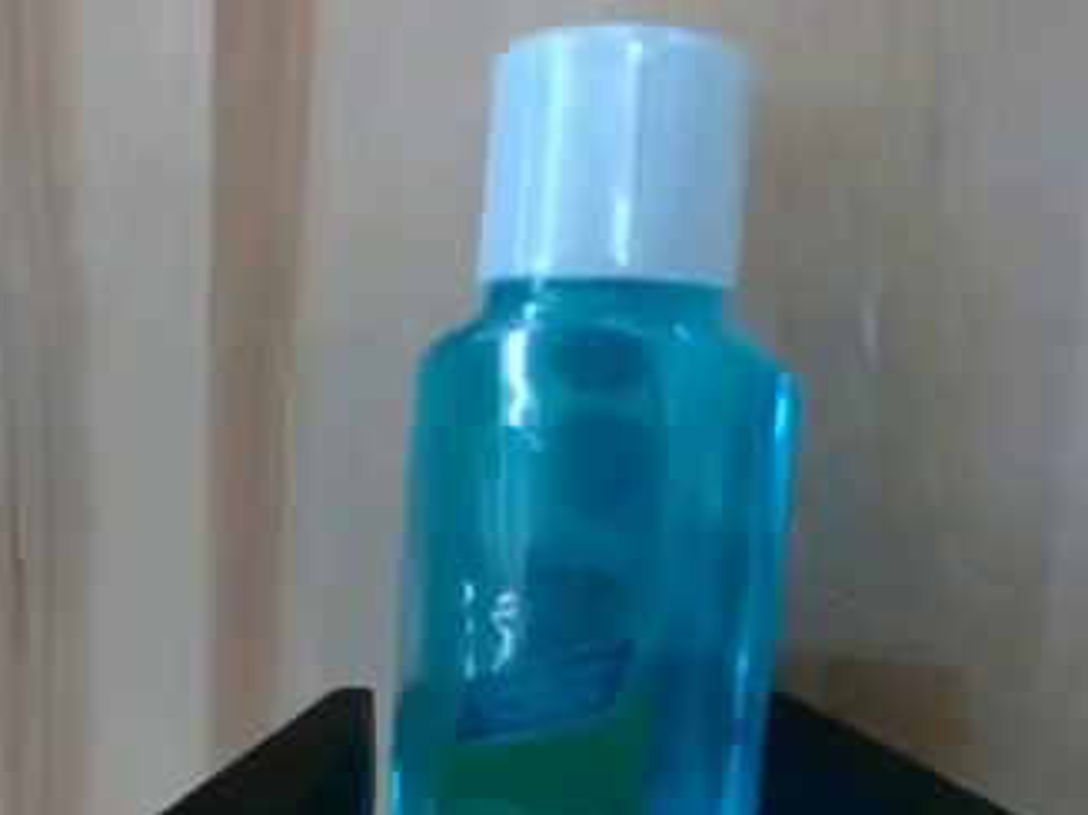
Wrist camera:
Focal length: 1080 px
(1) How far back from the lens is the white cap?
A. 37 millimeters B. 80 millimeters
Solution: B
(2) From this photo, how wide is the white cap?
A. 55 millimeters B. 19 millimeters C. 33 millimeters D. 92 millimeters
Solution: B
